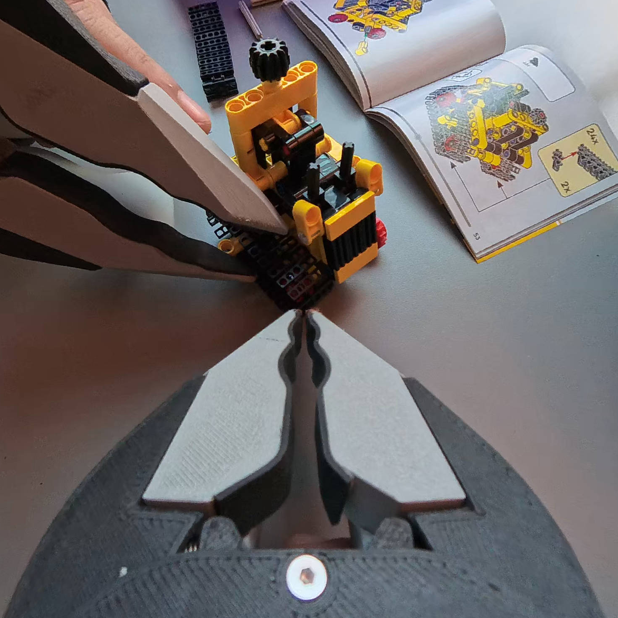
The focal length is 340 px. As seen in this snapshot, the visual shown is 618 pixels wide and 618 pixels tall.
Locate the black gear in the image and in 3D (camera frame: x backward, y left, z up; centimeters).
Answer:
[270,58], at (-12.5, 1.3, 8.3)

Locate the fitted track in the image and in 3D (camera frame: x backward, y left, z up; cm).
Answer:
[286, 270], at (-15.8, 1.0, 1.7)

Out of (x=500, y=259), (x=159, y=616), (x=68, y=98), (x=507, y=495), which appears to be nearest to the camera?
(x=159, y=616)

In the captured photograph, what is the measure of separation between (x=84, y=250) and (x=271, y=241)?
0.075 m

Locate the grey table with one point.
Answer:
(513,378)

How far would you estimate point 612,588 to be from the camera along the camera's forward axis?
11.7cm

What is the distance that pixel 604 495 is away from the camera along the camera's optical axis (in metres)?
0.130

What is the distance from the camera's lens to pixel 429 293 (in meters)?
0.171

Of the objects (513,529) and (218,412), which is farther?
(218,412)

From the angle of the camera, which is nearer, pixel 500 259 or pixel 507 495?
pixel 507 495

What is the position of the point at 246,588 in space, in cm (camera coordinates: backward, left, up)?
(-4.4, 0.9, -4.0)

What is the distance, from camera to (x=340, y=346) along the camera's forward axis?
0.109 meters

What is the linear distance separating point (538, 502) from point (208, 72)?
10.64 inches

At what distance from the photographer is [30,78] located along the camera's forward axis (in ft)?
0.334

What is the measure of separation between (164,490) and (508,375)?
0.491 ft

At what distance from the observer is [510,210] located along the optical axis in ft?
0.604

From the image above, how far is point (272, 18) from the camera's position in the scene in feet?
0.871

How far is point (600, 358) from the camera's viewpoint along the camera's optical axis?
0.504ft

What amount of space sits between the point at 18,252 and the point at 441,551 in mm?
172

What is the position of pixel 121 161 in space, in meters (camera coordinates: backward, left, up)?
(-0.116, 0.062, 0.047)
